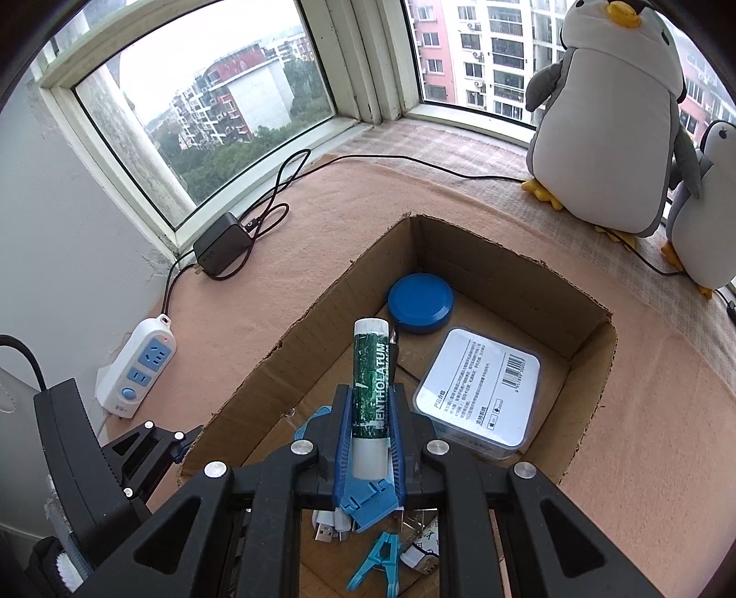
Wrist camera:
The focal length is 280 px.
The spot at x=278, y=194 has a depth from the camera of 37.0 cm.
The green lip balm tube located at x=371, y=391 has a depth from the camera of 11.4 cm.
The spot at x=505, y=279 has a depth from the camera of 18.1 cm.
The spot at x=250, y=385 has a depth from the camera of 16.5 cm.
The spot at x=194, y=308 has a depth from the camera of 29.6 cm.
